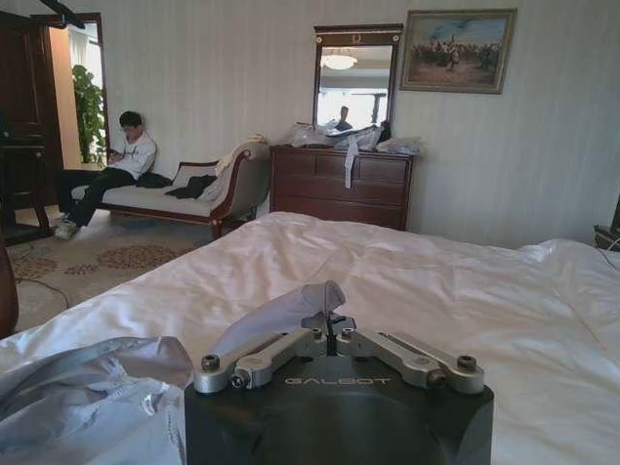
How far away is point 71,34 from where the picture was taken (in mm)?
4198

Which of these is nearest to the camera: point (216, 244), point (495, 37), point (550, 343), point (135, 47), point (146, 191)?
point (550, 343)

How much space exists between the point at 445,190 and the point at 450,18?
1.391 metres

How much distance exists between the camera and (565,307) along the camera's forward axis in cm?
94.5

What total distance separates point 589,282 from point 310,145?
246.3cm

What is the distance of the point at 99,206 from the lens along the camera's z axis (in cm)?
354.6

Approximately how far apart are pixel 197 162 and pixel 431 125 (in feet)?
7.733

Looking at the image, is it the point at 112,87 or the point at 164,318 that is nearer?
the point at 164,318

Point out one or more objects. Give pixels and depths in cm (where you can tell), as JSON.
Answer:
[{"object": "sofa", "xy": [174, 201], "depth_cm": 335.0}, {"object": "jacket", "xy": [279, 315]}]

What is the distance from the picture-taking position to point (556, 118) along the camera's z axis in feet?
9.886

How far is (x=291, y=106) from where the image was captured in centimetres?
361.1

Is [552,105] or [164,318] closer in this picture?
[164,318]

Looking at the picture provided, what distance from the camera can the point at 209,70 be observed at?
3.779 metres

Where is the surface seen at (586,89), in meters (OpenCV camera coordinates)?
(2.103, -1.091, 2.914)

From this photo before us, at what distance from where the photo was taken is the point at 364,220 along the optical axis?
3128mm

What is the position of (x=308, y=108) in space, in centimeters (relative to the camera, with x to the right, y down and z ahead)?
(-1.9, -115.3, 357.1)

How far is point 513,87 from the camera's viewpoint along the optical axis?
3050 mm

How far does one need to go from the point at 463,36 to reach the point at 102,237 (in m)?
3.525
